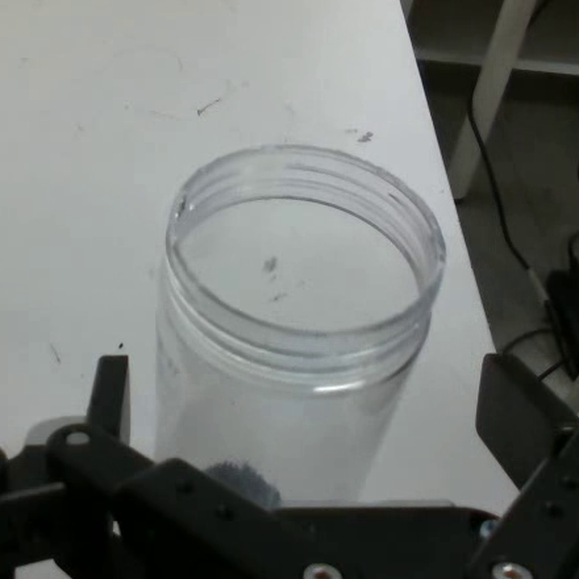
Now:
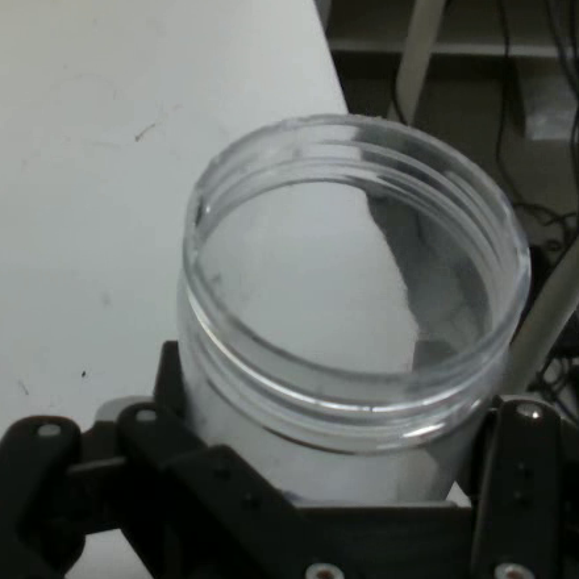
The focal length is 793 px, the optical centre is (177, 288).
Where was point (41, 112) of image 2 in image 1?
[101, 80]
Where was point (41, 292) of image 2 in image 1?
[83, 260]
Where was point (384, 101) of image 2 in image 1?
[459, 113]
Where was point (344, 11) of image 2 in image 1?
[425, 19]
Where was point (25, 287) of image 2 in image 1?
[67, 253]
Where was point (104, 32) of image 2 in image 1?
[174, 5]
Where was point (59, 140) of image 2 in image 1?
[117, 108]
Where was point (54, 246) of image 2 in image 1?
[101, 214]
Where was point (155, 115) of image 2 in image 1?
[220, 90]
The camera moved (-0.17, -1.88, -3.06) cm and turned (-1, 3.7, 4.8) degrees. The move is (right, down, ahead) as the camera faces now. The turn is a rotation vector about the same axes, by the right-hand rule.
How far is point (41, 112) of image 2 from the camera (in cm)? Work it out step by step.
In image 1: (101, 80)
Lens distortion: small
Corrected for the turn = (101, 80) rotated by (1, -3.7, -4.8) degrees = (30, 73)
Shift in y = 73 − 112 = -39 px
Pixels from centre = 73 − 288 = -215 px
Depth = (focal length × move down − pixels from centre × move ahead) / shift = (793 × (-1.88) − (-215) × (-3.06)) / (-39) = (-1490.84 − 657.9) / (-39) = -2148.74 / (-39) = 55.1 cm
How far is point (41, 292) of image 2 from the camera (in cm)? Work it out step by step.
In image 1: (83, 260)
Lens distortion: small
Corrected for the turn = (83, 260) rotated by (1, -3.7, -4.8) degrees = (28, 256)
Shift in y = 256 − 292 = -36 px
Pixels from centre = 256 − 288 = -32 px
Depth = (focal length × move down − pixels from centre × move ahead) / shift = (793 × (-1.88) − (-32) × (-3.06)) / (-36) = (-1490.84 − 97.92) / (-36) = -1588.76 / (-36) = 44.1 cm
